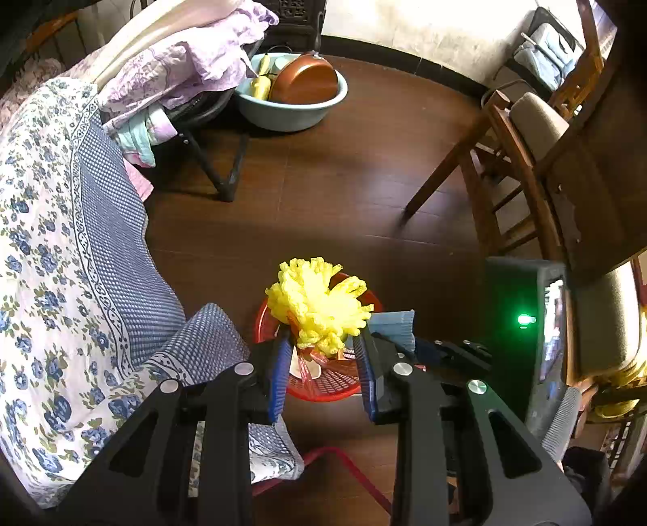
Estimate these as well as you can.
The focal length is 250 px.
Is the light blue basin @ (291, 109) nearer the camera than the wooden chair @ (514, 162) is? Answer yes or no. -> No
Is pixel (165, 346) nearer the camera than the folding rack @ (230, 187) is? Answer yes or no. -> Yes
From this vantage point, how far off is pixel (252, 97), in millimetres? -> 562 mm
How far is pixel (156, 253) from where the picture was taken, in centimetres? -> 53.7 cm
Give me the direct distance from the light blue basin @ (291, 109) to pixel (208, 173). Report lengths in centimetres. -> 28.9 cm
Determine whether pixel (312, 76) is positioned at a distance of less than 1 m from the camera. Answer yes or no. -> Yes
